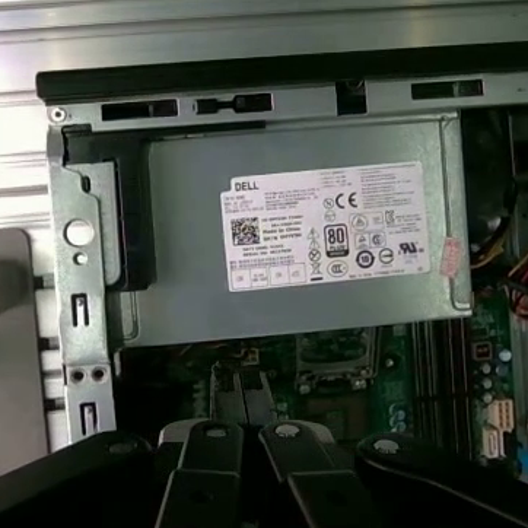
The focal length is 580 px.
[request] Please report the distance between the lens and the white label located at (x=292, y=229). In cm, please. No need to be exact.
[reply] The depth is 22cm.
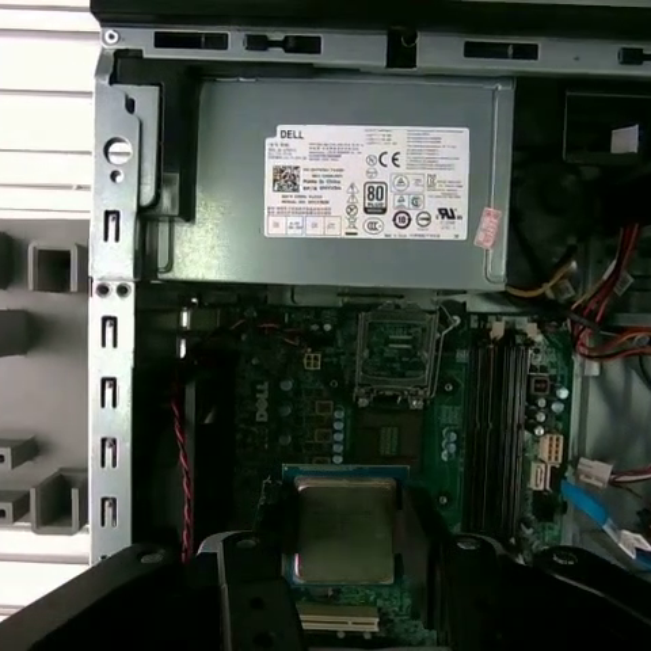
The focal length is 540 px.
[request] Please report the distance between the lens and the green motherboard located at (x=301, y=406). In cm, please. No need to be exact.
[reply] The depth is 35cm.
